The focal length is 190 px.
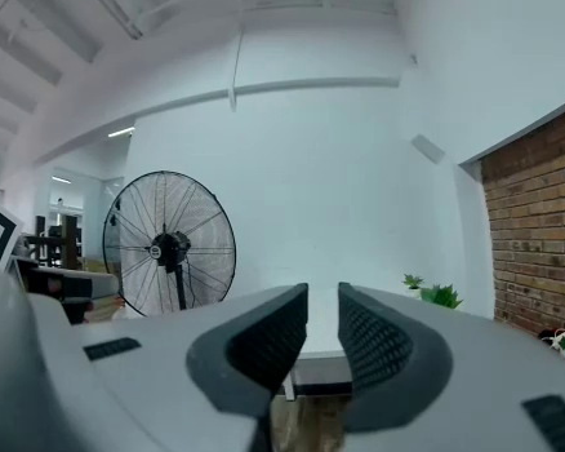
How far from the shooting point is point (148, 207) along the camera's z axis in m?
0.944

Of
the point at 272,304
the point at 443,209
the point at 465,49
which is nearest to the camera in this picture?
the point at 272,304

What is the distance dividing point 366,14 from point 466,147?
1.430 m

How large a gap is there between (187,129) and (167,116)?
269mm

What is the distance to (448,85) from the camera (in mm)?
656

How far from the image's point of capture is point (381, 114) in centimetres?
101.6

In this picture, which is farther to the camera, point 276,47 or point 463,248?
point 276,47

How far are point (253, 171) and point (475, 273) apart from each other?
4.736 feet

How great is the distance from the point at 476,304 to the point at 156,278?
182.8 cm

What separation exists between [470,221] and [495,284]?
0.415 metres

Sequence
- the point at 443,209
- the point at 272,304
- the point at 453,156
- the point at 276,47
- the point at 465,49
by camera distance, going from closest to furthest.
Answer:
1. the point at 272,304
2. the point at 465,49
3. the point at 453,156
4. the point at 443,209
5. the point at 276,47

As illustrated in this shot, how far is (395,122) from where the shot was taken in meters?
0.997

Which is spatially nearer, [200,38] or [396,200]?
[396,200]

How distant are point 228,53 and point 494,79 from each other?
5.676ft

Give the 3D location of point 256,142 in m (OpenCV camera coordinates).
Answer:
(-0.182, -0.517, 1.177)

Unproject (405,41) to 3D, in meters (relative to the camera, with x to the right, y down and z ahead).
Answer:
(0.888, -1.408, 0.887)

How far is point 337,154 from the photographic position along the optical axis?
3.535 ft

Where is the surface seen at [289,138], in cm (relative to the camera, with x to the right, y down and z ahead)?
(2.9, -53.5, 113.5)

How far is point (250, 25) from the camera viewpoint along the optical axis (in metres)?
1.147

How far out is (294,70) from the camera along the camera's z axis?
1068mm

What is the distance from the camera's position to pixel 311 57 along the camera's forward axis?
1.043 m

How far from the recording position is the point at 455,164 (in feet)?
2.581

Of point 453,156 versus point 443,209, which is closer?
point 453,156
